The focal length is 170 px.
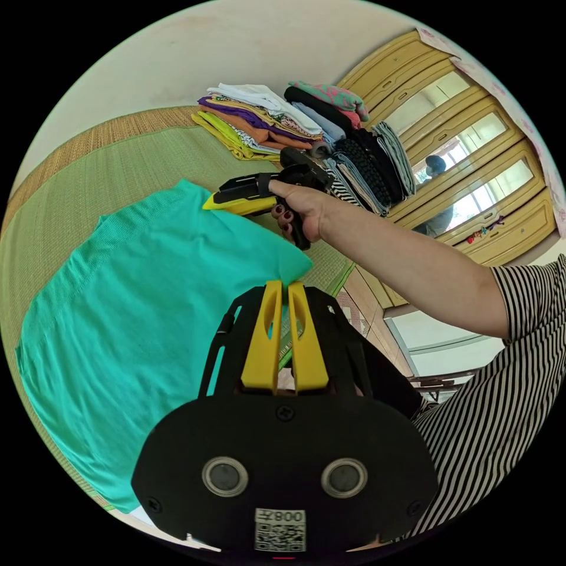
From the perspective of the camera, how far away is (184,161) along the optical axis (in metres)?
0.33

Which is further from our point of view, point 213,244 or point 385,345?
point 385,345

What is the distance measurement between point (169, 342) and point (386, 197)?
100.5 cm

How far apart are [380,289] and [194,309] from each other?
1668 millimetres

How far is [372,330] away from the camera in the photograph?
142.4 centimetres

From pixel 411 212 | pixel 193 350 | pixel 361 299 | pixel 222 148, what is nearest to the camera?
pixel 193 350

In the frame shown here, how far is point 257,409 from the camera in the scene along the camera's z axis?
47 mm

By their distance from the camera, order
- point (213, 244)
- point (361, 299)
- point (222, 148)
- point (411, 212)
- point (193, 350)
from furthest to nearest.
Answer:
point (361, 299) → point (411, 212) → point (222, 148) → point (213, 244) → point (193, 350)

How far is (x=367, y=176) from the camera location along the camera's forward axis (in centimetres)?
68.0

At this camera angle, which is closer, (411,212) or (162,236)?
(162,236)

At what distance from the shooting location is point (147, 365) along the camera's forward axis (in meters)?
0.16

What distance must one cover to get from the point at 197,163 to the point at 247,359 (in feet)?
1.73

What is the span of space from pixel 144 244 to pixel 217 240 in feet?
0.44

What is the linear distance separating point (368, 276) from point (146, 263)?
1.66m

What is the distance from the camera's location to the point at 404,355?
161.1cm

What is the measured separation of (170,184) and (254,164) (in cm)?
29.7

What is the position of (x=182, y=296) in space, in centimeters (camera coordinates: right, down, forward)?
(-15.7, 1.5, 22.8)

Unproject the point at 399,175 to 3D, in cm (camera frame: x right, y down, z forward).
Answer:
(57.5, -55.0, 59.1)

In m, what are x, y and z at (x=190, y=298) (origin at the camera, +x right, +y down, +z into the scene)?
(-0.145, 0.018, 0.232)

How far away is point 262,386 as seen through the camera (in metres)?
0.06

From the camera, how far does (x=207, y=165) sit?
367 mm

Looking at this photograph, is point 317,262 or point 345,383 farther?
point 317,262

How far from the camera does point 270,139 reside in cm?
42.0
